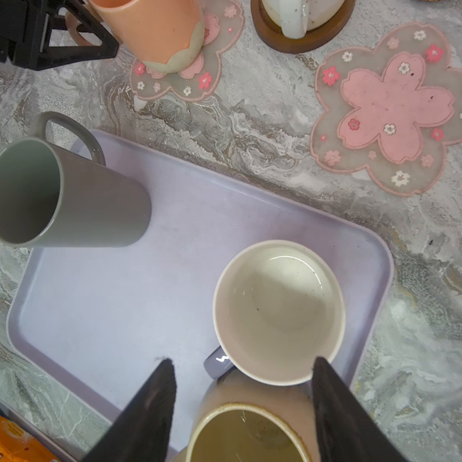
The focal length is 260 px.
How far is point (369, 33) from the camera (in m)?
0.259
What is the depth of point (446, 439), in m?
0.212
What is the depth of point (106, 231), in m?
0.240
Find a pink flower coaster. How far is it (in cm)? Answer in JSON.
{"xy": [397, 108], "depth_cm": 24.4}
